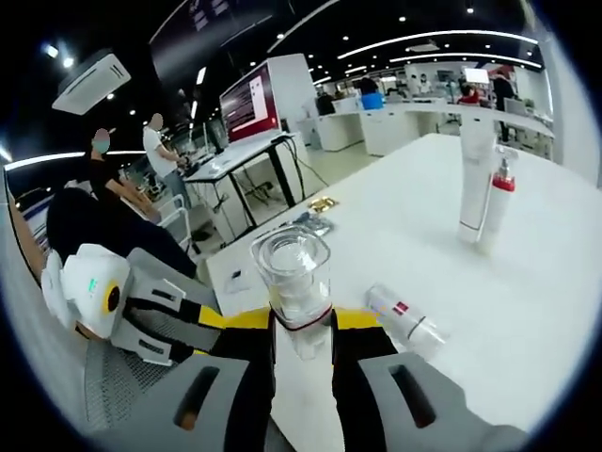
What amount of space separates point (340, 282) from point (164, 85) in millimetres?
935

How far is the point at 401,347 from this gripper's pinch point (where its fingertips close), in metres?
0.142

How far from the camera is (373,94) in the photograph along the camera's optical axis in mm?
2421

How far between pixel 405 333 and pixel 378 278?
11.0cm

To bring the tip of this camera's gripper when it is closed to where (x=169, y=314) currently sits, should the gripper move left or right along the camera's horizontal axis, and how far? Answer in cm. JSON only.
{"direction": "left", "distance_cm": 14.7}

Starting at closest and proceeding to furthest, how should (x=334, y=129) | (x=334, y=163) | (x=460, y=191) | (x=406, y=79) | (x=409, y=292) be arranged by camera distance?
(x=409, y=292) < (x=460, y=191) < (x=334, y=163) < (x=334, y=129) < (x=406, y=79)

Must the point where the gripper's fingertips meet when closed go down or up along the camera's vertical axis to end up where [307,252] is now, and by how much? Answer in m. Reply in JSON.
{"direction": "up", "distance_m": 0.043}

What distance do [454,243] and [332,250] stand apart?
0.223 m

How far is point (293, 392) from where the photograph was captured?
0.164 meters

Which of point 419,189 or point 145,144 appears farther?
point 145,144

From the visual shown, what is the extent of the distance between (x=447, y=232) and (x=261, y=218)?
1.917 meters

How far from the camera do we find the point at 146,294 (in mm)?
142

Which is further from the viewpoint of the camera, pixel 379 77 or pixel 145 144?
pixel 379 77

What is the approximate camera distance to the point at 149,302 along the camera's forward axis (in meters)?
0.142

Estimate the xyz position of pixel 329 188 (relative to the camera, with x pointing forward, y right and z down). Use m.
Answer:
(0.575, 0.079, -0.098)

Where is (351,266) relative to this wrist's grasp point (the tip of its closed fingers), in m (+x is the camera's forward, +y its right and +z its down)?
(0.180, 0.066, 0.015)

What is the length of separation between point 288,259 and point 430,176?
0.550 m

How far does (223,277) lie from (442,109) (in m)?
2.730

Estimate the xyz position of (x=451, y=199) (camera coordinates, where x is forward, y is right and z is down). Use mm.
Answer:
(357, 339, -53)

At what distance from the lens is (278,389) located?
0.555ft

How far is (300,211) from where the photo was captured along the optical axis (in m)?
0.508

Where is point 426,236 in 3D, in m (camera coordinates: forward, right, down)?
(0.302, 0.218, 0.026)

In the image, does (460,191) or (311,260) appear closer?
(311,260)

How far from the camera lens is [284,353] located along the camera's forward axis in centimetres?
21.1

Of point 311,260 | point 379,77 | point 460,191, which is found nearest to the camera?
point 311,260

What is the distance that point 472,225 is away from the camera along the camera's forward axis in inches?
9.07

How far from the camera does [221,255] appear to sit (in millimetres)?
442
